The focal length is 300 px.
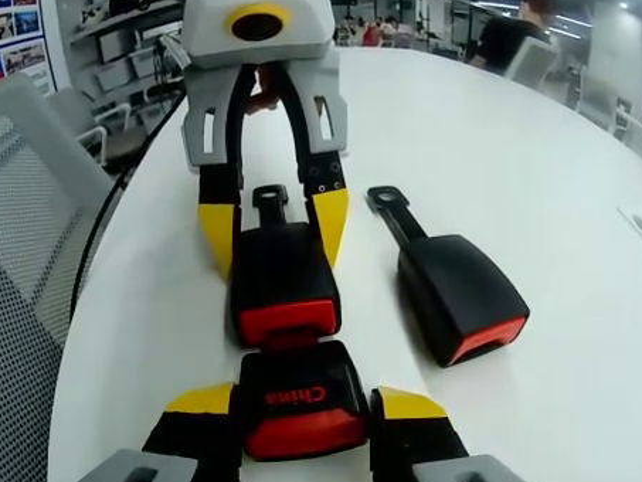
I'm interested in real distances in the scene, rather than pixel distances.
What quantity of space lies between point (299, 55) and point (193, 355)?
0.17 m

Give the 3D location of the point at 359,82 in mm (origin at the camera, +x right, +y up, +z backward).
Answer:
(90, 351, -597)

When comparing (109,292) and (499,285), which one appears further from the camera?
(109,292)

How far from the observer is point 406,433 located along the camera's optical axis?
72 millimetres

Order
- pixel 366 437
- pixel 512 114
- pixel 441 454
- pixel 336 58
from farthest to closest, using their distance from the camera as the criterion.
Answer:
pixel 512 114 → pixel 336 58 → pixel 366 437 → pixel 441 454

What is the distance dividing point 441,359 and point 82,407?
7.48 inches

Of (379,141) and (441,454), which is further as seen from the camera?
(379,141)

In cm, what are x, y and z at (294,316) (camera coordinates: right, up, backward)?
(-1.2, -3.3, -12.7)

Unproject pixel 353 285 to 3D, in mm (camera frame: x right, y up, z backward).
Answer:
(19, -25, -171)

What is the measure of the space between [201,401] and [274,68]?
173 millimetres

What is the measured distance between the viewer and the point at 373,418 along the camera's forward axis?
92 millimetres

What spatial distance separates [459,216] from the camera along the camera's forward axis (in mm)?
220

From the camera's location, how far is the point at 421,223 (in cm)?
21.4

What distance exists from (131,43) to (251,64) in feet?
9.99

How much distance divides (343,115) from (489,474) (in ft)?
0.58

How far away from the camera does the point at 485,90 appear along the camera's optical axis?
649mm

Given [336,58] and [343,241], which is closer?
[336,58]

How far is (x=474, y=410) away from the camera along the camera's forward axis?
0.362 feet

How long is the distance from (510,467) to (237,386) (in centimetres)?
12.9

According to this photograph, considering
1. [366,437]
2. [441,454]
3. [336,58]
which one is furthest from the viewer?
[336,58]

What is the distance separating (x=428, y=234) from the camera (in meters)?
0.20

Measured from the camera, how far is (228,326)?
15.1 cm

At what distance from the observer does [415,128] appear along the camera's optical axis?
0.37 metres
